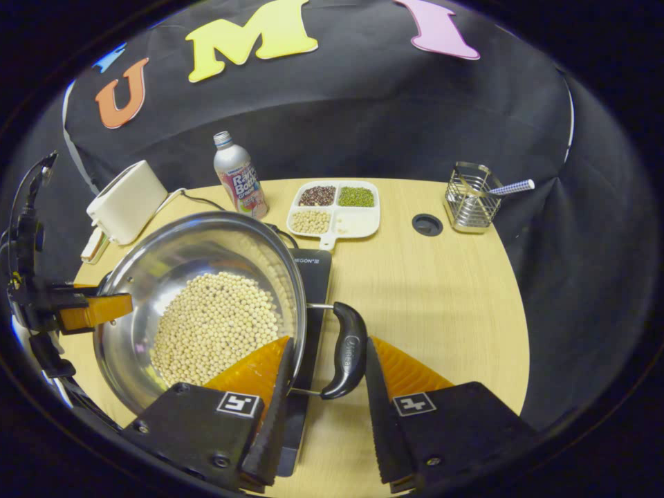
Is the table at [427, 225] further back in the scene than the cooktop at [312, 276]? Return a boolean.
True

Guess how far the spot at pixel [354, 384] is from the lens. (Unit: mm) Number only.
111

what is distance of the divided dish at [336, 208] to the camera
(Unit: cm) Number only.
37.2

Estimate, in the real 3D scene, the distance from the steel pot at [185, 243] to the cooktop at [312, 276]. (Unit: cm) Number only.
15.8

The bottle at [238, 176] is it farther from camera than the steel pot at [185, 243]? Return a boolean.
True

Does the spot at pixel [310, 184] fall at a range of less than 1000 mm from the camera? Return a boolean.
True

